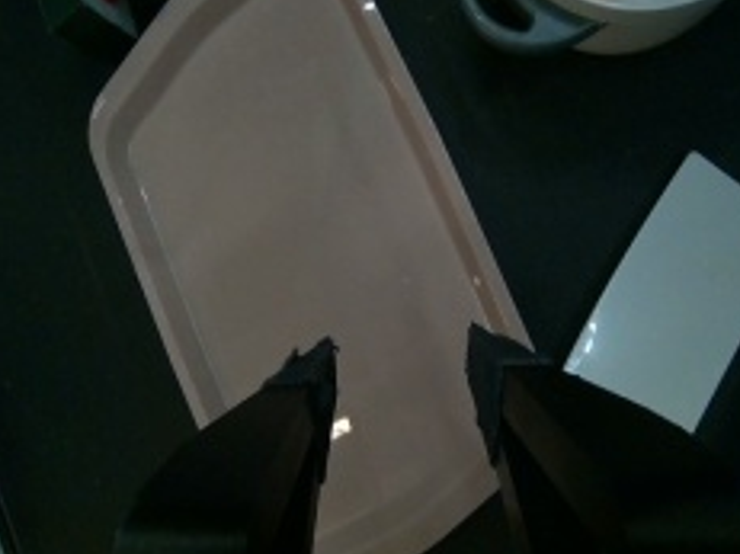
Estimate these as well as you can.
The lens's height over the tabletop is 23 cm.
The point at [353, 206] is 0 cm above the tabletop.
